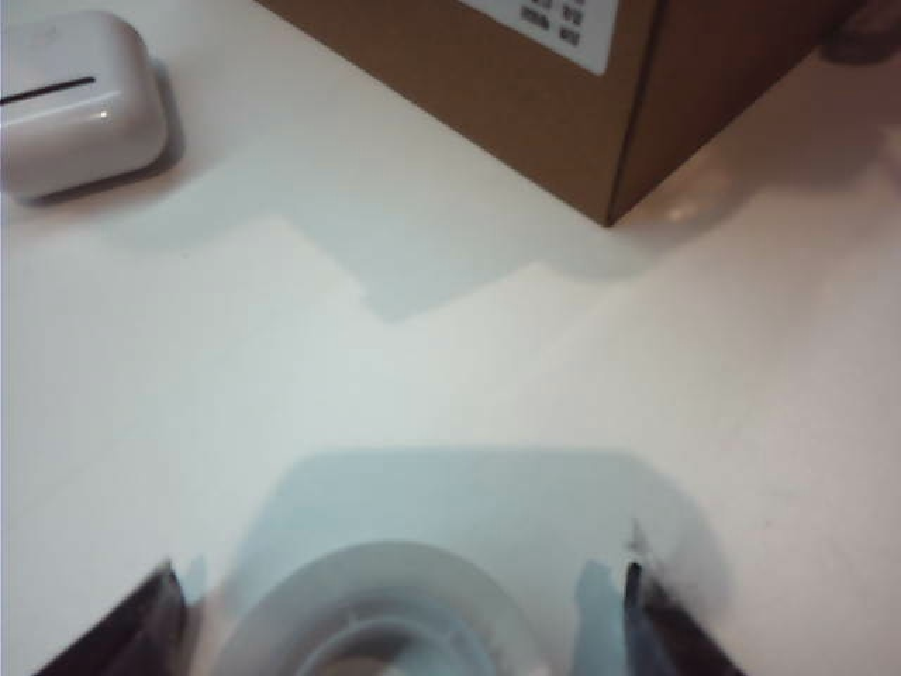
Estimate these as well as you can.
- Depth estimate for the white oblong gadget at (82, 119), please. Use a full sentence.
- The scene depth at the white oblong gadget at (82, 119) is 142 millimetres.
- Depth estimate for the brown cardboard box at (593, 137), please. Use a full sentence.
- The scene depth at the brown cardboard box is 130 millimetres.
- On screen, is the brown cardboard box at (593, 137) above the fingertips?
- Yes.
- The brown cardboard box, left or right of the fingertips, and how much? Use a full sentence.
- Measured sideways from the fingers, the position of the brown cardboard box is 35 millimetres to the right.
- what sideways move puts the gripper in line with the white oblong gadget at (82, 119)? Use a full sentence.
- To be in line with the white oblong gadget at (82, 119), the fingertips should slide 76 millimetres to the left.
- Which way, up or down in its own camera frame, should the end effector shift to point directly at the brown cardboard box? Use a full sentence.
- To point straight at the brown cardboard box, the robot's hand shifts in its camera picture up.
